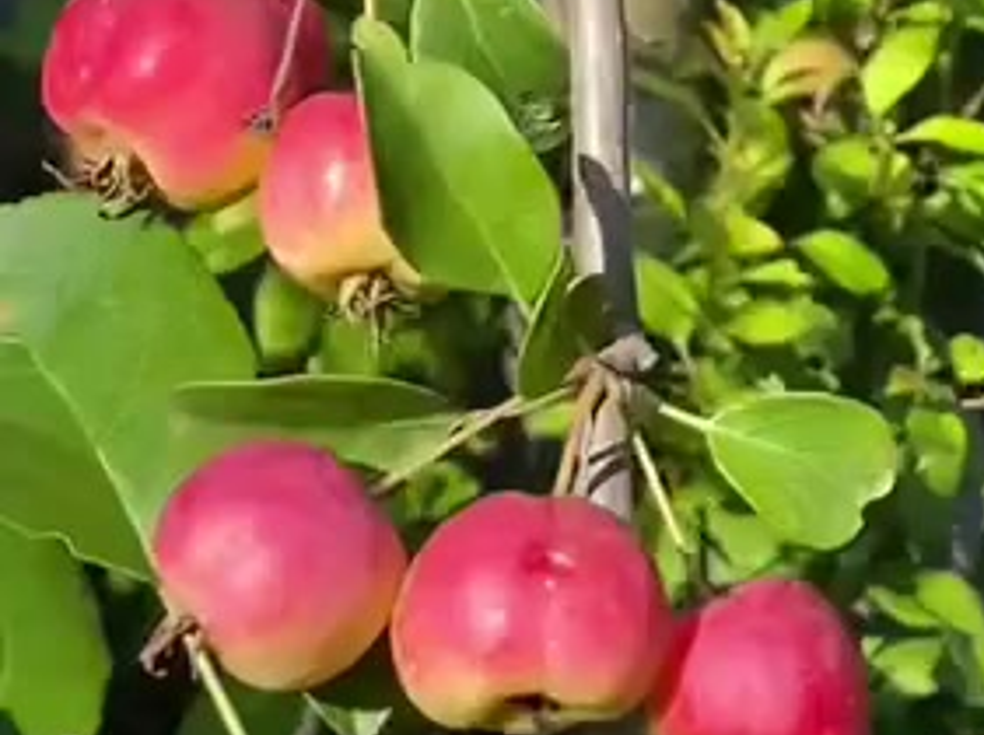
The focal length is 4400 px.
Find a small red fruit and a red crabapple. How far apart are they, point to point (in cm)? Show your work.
Small red fruit: pixel (180, 75), depth: about 51.2 cm
Red crabapple: pixel (530, 617), depth: about 45.9 cm
Gap in the image plane: about 7.6 cm
Depth gap = 51.2 - 45.9 = 5.3 cm
Straight-line distance = sqrt(gap in the image plane^2 + depth gap^2) = sqrt(7.6^2 + 5.3^2) = 9.3 cm
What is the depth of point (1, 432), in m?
0.496
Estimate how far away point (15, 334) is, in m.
0.503
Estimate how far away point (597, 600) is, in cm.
46.3
